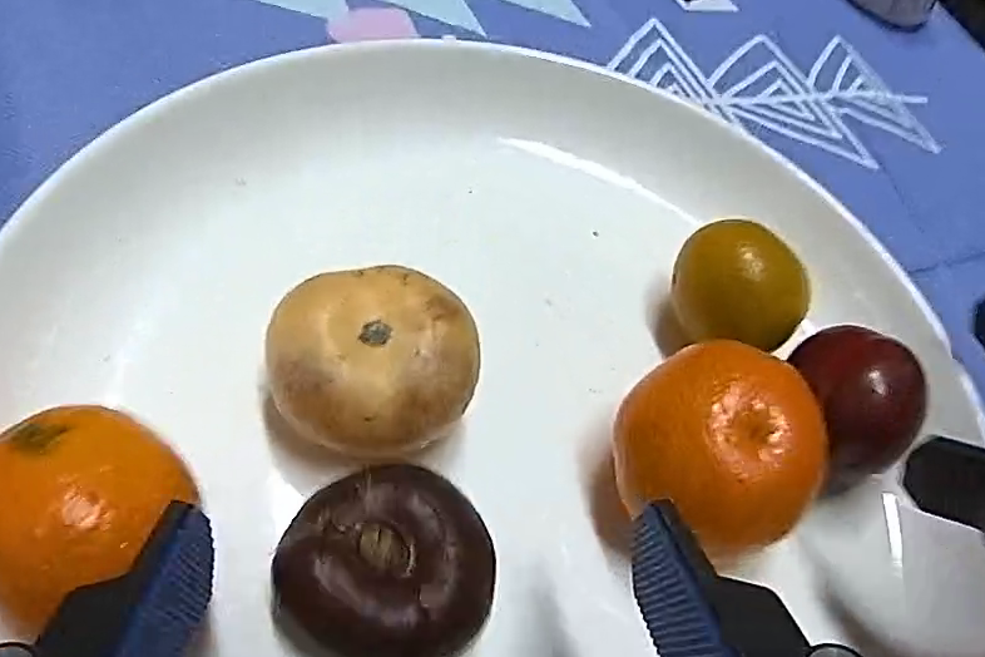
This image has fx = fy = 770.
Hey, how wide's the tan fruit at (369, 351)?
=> around 4.4 centimetres
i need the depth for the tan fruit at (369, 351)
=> around 15.1 centimetres
